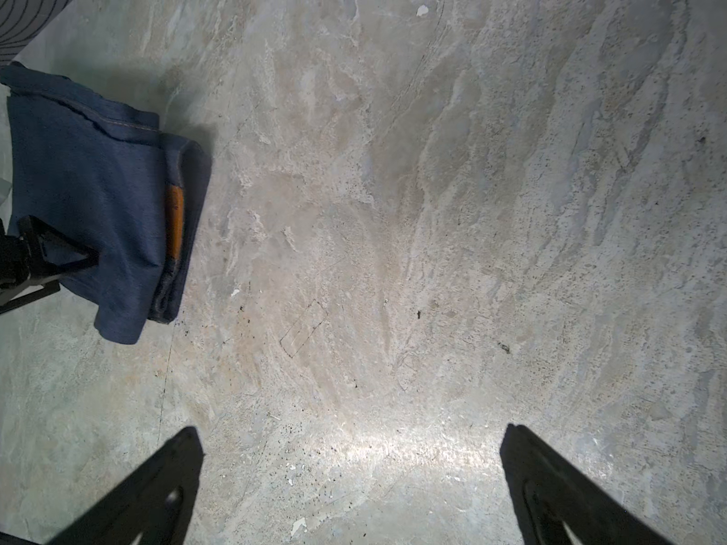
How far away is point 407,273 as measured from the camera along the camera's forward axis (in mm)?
233

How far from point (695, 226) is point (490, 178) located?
109 millimetres

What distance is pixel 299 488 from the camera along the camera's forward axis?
26.0 centimetres

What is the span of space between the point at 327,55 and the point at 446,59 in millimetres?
101

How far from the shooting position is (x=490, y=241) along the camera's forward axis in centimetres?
21.6

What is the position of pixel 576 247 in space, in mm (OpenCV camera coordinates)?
(132, -15, 200)

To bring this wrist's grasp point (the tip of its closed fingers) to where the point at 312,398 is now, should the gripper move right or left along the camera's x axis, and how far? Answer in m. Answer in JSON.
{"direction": "left", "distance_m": 0.038}

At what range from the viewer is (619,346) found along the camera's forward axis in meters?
0.192

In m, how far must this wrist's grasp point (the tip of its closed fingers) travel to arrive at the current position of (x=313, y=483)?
0.202

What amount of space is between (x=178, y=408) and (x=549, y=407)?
0.333 metres

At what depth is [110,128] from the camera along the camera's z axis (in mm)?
275

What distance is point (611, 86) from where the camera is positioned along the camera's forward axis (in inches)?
7.67

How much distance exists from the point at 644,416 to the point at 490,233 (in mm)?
130

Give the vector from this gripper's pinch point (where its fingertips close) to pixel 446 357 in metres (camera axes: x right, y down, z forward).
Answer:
(0.064, 0.007, 0.128)

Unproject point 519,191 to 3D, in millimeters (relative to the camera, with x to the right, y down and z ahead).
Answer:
(103, -50, 210)

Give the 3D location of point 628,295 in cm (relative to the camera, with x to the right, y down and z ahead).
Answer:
(15.5, 1.3, 19.1)

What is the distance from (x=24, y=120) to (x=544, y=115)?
50.7 cm

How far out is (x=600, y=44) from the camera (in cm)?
19.7

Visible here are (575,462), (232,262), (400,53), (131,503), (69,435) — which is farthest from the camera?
(69,435)

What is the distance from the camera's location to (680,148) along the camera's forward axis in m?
0.184

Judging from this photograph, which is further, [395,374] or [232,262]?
[232,262]

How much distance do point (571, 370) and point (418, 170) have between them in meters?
0.159

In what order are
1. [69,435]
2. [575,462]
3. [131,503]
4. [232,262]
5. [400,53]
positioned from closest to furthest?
[131,503] → [575,462] → [400,53] → [232,262] → [69,435]

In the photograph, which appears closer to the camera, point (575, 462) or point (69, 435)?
point (575, 462)

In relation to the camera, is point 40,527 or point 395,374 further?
point 40,527

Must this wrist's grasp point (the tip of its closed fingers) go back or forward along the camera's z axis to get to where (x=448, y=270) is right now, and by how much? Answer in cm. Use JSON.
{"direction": "forward", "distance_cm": 12.9}

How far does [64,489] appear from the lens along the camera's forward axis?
0.376m
